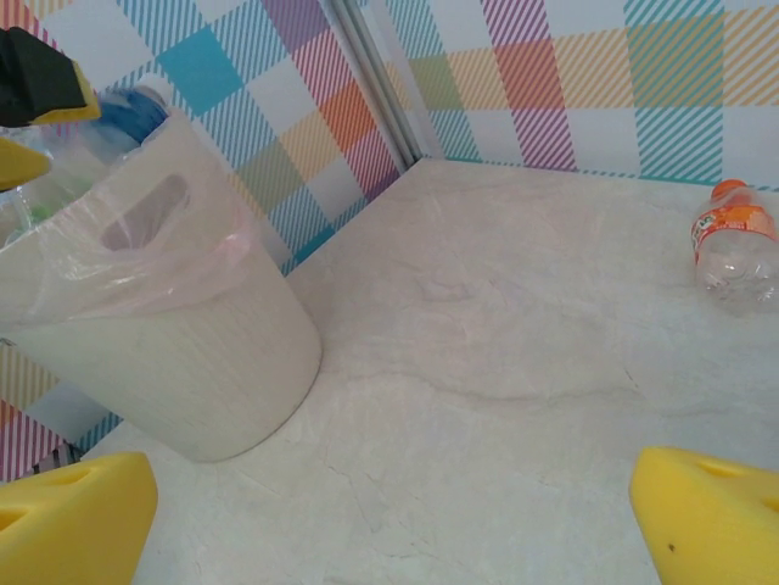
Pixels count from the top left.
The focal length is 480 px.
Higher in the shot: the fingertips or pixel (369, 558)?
the fingertips
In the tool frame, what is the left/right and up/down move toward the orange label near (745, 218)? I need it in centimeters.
29.0 centimeters right, then 4.2 centimeters down
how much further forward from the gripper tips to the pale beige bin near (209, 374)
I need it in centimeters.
30.7 centimeters
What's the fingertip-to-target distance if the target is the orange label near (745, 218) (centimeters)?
42.3 centimeters
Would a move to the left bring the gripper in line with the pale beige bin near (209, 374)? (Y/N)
Y
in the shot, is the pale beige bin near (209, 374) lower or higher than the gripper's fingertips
higher
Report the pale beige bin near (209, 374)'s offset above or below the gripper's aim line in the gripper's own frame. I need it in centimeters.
19.9 centimeters down
